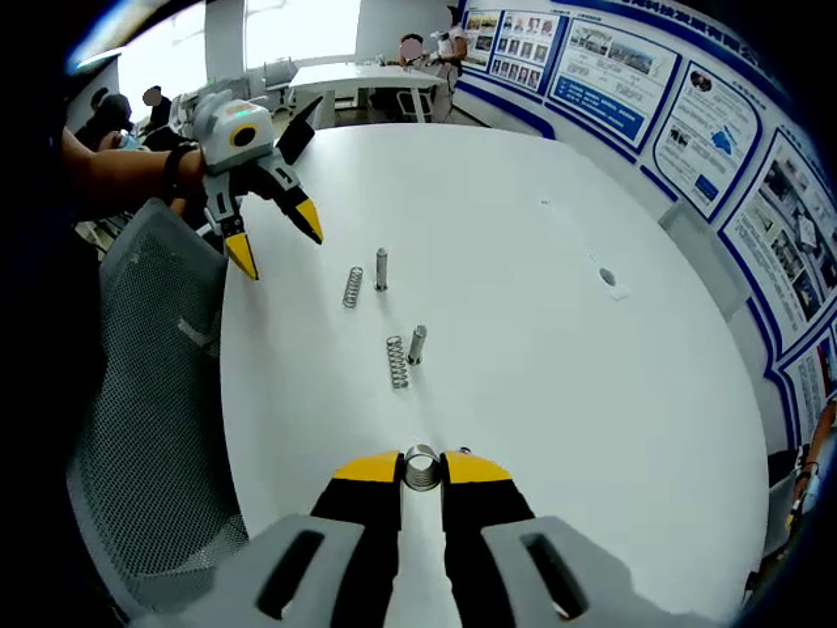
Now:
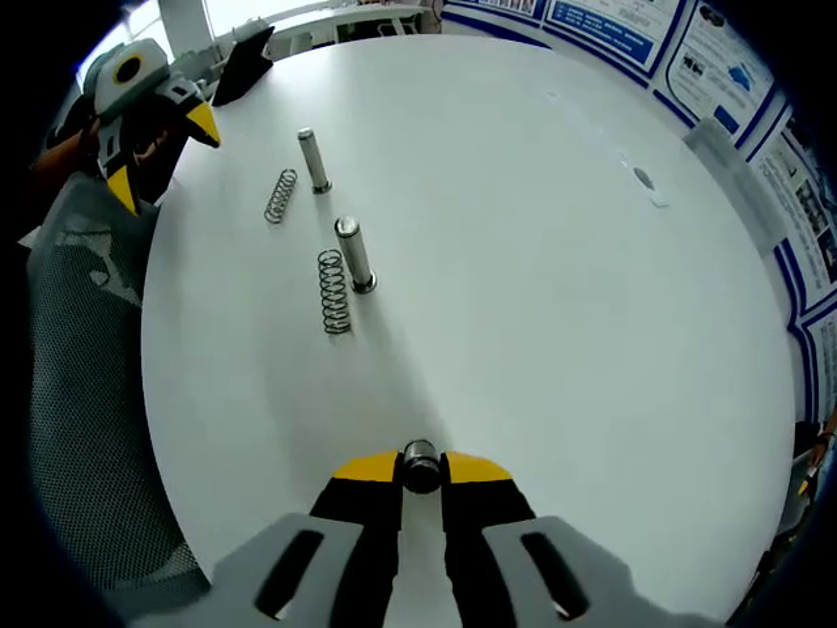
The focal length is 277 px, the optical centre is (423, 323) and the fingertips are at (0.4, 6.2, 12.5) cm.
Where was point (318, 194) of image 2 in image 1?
[378, 291]
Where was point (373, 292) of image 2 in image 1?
[419, 365]
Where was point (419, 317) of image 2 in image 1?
[447, 382]
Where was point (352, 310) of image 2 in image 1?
[408, 375]
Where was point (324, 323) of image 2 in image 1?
[391, 382]
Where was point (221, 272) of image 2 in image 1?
[306, 336]
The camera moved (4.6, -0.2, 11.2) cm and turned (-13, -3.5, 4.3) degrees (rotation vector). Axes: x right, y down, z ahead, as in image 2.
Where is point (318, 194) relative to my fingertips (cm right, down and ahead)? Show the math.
Same point in image 1: (378, 291)
Lens distortion: too large to triangulate
Depth ~ 19.3 cm
Right of the camera ~ -8.4 cm
Down from the camera ~ -10.4 cm
Offset = (right, down, depth) - fingertips = (-8.4, -10.4, 19.3) - (0.4, 6.2, 12.5) = (-8.8, -16.6, 6.8) cm
If I closed now, would that point be between the fingertips? no
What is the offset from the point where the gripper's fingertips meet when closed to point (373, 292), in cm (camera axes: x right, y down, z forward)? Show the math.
Same point in image 1: (419, 365)
Lens distortion: small
Corrected for the turn = (419, 365) rotated by (13, 3.5, -4.3) degrees = (437, 301)
Shift in x = 437 - 373 = 64 px
Pixels from centre = 437 - 423 = 14 px
Depth = (focal length * move right - pixels from centre * move ahead) / shift = (277 * 4.6 - 14 * 11.2) / 64 = (1274.2 - 156.8) / 64 = 1117.4 / 64 = 17.5 cm
Right of the camera = (x - centre x) * depth / focal length = (373 - 423) * 17.5 / 277 = -3.2 cm
Down from the camera = (y - centre y) * depth / focal length = (292 - 323) * 17.5 / 277 = -2.0 cm
Offset = (right, down, depth) - fingertips = (-3.2, -2.0, 17.5) - (0.4, 6.2, 12.5) = (-3.6, -8.2, 5.0) cm
If I closed now, would that point be between the fingertips? no
